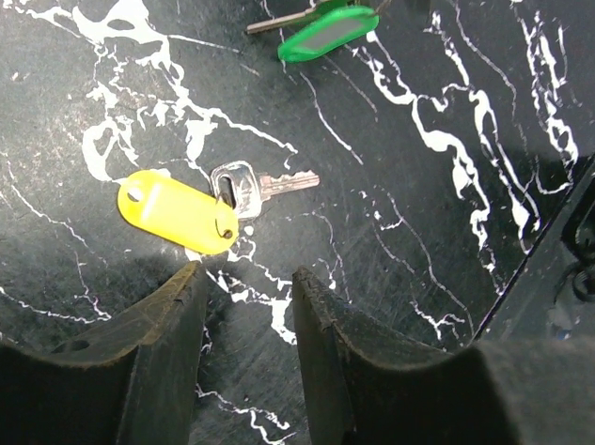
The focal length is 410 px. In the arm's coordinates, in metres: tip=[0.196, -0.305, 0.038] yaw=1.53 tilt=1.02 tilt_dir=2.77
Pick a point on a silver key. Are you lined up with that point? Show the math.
Silver key: pixel (251, 187)
Spot straight below the gripper: (222, 268)
Error right in the image ≈ 0.013 m
Error up in the image ≈ 0.035 m
Image right, in the arm's axes = (cos(yaw), sin(yaw)) = (cos(1.53), sin(1.53)) = (0.041, 0.999)
Image up, in the arm's axes = (-sin(yaw), cos(yaw)) = (-0.999, 0.041)
Move = error right × image right + error up × image up = 0.013 × (0.041, 0.999) + 0.035 × (-0.999, 0.041) = (-0.034, 0.014) m
Goal = tip + move = (0.196, -0.305) + (-0.034, 0.014) = (0.162, -0.291) m
Length of the move = √((-0.034)² + 0.014²) = 0.037 m
Lined up (within 0.02 m)? 0.037 ≥ 0.02, so no
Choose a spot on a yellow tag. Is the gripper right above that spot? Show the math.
Yellow tag: pixel (163, 206)
Spot straight below the gripper: (222, 268)
Error right in the image ≈ -0.027 m
Error up in the image ≈ 0.024 m
Image right, in the arm's axes = (cos(yaw), sin(yaw)) = (cos(1.53), sin(1.53)) = (0.041, 0.999)
Image up, in the arm's axes = (-sin(yaw), cos(yaw)) = (-0.999, 0.041)
Move = error right × image right + error up × image up = -0.027 × (0.041, 0.999) + 0.024 × (-0.999, 0.041) = (-0.025, -0.026) m
Goal = tip + move = (0.196, -0.305) + (-0.025, -0.026) = (0.171, -0.331) m
Length of the move = √((-0.025)² + (-0.026)²) = 0.036 m
Lined up (within 0.02 m)? 0.036 ≥ 0.02, so no
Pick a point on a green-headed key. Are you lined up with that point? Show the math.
Green-headed key: pixel (315, 12)
Spot straight below the gripper: (222, 268)
Error right in the image ≈ 0.029 m
Error up in the image ≈ 0.105 m
Image right, in the arm's axes = (cos(yaw), sin(yaw)) = (cos(1.53), sin(1.53)) = (0.041, 0.999)
Image up, in the arm's axes = (-sin(yaw), cos(yaw)) = (-0.999, 0.041)
Move = error right × image right + error up × image up = 0.029 × (0.041, 0.999) + 0.105 × (-0.999, 0.041) = (-0.104, 0.033) m
Goal = tip + move = (0.196, -0.305) + (-0.104, 0.033) = (0.092, -0.272) m
Length of the move = √((-0.104)² + 0.033²) = 0.109 m
Lined up (within 0.02 m)? 0.109 ≥ 0.02, so no
